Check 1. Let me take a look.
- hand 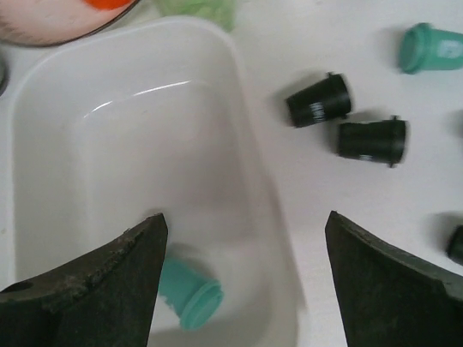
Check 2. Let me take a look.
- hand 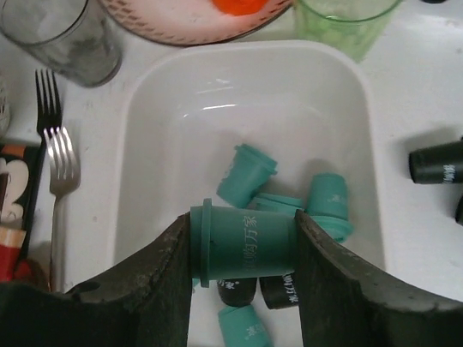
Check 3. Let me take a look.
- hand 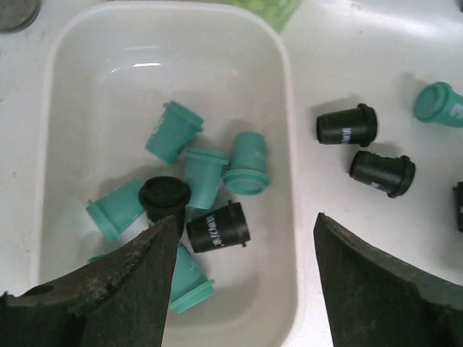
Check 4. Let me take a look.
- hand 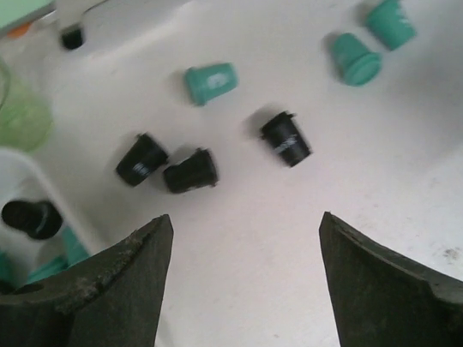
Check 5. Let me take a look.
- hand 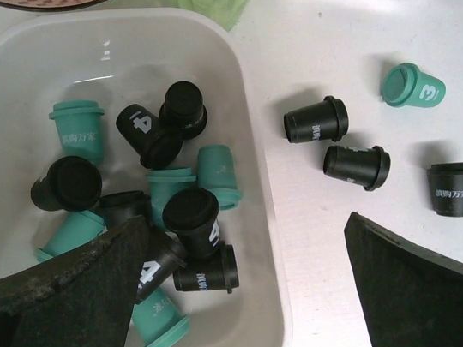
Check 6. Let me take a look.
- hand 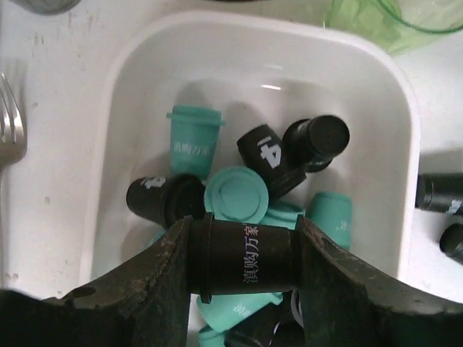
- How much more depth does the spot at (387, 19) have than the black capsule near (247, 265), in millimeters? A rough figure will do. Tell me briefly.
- Something like 39 mm.
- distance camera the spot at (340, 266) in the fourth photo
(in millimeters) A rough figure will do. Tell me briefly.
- 110 mm.
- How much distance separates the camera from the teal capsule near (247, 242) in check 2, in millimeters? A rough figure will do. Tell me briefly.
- 130 mm, roughly.
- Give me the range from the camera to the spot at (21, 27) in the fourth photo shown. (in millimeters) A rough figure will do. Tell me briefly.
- Estimated at 302 mm.
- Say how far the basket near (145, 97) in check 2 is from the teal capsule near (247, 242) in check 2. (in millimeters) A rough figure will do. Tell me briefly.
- 149 mm
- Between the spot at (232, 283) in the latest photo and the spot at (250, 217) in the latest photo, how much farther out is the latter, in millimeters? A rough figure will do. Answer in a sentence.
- It's 61 mm farther away.
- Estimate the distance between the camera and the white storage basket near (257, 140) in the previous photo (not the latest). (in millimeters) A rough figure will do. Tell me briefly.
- Roughly 206 mm.
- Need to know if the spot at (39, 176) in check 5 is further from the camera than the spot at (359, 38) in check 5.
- no
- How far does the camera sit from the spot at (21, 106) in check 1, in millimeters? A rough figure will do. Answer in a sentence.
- The spot at (21, 106) in check 1 sits about 231 mm away.
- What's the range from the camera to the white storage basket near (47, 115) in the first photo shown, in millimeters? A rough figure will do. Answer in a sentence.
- The depth is 255 mm.
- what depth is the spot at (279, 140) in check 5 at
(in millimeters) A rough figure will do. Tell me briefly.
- 276 mm from the camera.
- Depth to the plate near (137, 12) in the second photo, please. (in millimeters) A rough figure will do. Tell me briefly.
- 301 mm from the camera.
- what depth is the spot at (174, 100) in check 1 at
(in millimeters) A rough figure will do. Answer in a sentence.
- Its depth is about 278 mm.
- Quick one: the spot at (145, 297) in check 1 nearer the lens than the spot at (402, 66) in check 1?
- yes
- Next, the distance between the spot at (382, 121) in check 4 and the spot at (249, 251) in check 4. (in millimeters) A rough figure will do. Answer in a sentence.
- It's about 172 mm.
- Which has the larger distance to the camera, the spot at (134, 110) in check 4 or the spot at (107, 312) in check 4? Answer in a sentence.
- The spot at (134, 110) in check 4 lies farther out.
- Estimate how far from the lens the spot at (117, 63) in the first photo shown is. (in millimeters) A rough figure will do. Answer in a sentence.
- The spot at (117, 63) in the first photo shown sits about 254 mm away.
